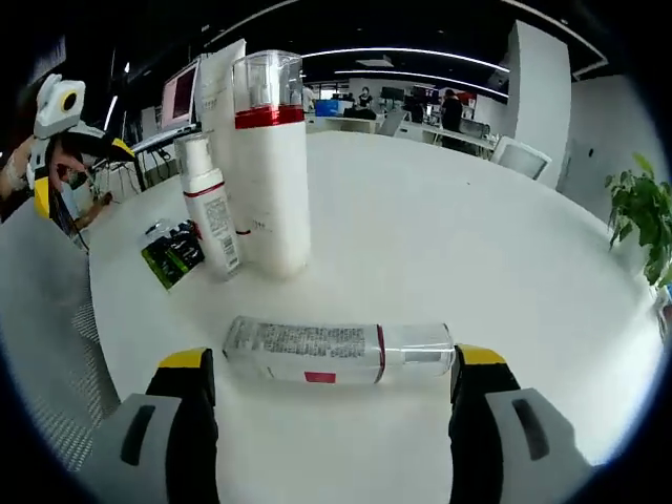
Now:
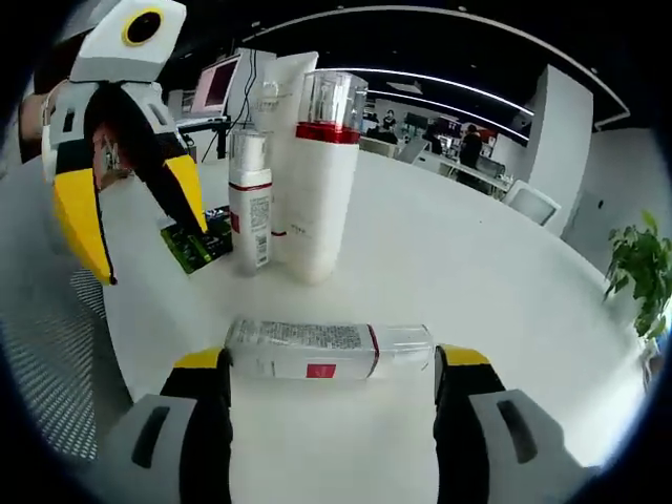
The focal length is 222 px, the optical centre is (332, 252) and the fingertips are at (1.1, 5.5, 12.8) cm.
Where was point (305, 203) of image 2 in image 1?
[257, 195]
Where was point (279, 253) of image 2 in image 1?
[249, 252]
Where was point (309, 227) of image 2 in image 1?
[266, 219]
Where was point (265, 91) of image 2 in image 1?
[203, 92]
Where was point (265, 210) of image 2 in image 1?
[222, 211]
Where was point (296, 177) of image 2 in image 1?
[244, 171]
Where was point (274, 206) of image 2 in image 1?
[232, 205]
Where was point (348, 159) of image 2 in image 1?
[293, 140]
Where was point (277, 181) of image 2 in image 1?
[229, 178]
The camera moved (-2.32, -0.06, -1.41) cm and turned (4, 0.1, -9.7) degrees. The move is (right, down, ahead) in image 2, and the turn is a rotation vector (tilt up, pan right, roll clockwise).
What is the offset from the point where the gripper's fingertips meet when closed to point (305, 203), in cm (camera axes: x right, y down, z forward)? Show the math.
Same point in image 1: (257, 195)
Lens distortion: too large to triangulate
Depth by eye ≈ 15.1 cm
Right of the camera = (x − centre x) × depth / focal length = (305 − 332) × 15.1 / 222 = -1.8 cm
Down from the camera = (y − centre y) × depth / focal length = (203 − 252) × 15.1 / 222 = -3.3 cm
From the fingertips = (right, down, depth) − fingertips = (-1.8, -3.3, 15.1) − (1.1, 5.5, 12.8) = (-2.9, -8.8, 2.3) cm
Would the fingertips close on that exact spot? no
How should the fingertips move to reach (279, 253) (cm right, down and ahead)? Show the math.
Same point in image 1: (249, 252)
Lens distortion: too large to triangulate
Depth by eye ≈ 19.3 cm
Right of the camera = (x − centre x) × depth / focal length = (279 − 332) × 19.3 / 222 = -4.6 cm
Down from the camera = (y − centre y) × depth / focal length = (253 − 252) × 19.3 / 222 = 0.1 cm
From the fingertips = (right, down, depth) − fingertips = (-4.6, 0.1, 19.3) − (1.1, 5.5, 12.8) = (-5.7, -5.4, 6.5) cm
Would the fingertips close on that exact spot? no
